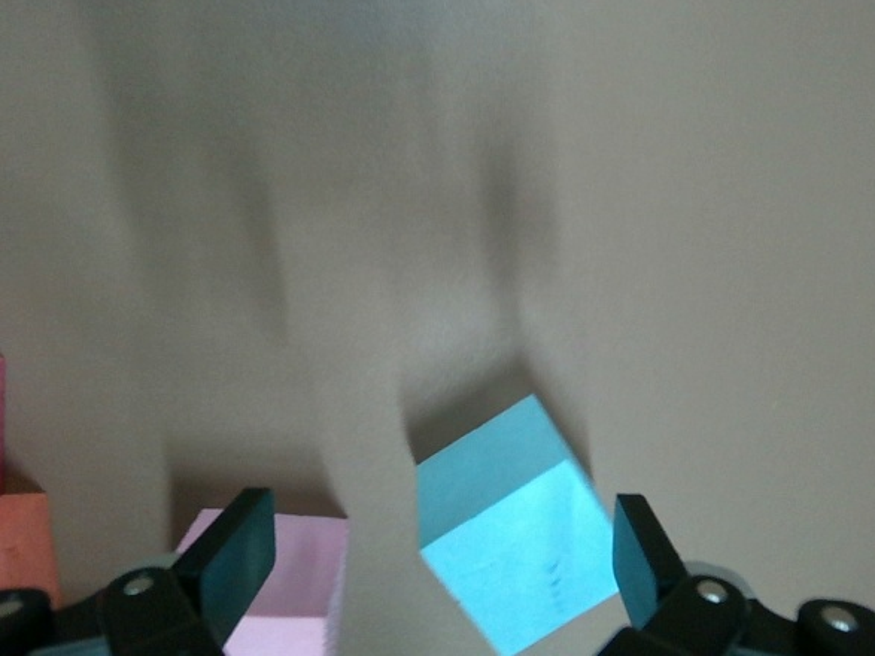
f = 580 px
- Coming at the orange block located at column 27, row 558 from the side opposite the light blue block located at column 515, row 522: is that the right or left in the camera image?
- Left
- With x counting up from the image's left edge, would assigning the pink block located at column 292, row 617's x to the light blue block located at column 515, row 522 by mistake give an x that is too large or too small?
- Too small
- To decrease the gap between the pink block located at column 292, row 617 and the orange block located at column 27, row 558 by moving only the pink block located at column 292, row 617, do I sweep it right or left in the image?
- Left
